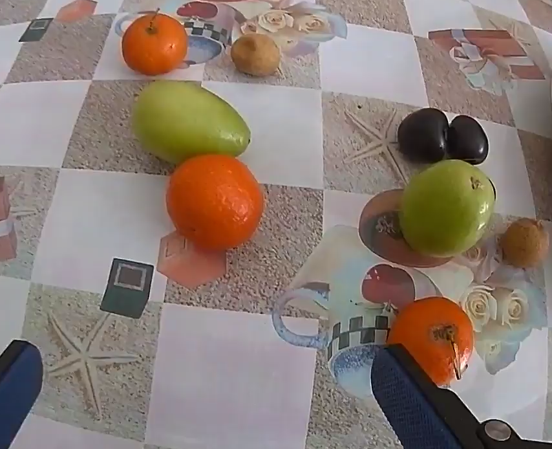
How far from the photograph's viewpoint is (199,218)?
14.8cm

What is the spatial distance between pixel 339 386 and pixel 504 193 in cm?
14.1

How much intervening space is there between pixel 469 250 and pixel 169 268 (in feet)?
0.482

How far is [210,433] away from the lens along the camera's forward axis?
14.5 centimetres

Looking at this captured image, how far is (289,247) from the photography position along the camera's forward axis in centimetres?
17.7

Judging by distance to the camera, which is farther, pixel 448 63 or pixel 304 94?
pixel 448 63

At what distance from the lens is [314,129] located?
20.2 centimetres

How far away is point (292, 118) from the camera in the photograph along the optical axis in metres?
0.203

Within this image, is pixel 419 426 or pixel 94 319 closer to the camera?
pixel 419 426

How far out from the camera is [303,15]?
0.764 ft

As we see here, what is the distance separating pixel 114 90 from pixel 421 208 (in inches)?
6.71

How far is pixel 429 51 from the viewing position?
9.16 inches

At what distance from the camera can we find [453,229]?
148mm

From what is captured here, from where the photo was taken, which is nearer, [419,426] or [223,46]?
[419,426]

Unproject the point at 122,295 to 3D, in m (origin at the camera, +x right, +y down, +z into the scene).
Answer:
(-0.066, 0.031, 0.161)

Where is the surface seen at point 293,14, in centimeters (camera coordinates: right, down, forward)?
(1.6, -13.5, 23.3)

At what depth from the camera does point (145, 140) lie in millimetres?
165

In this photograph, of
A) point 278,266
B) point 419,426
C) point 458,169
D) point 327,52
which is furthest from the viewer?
point 327,52

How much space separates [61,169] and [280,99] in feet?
0.400

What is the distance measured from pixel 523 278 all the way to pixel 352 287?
0.102 metres

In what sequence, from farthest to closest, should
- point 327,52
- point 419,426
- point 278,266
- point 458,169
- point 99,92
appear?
1. point 327,52
2. point 99,92
3. point 278,266
4. point 458,169
5. point 419,426

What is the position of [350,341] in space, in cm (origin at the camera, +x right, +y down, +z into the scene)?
(3.3, 4.9, 16.3)

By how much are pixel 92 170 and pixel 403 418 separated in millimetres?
173
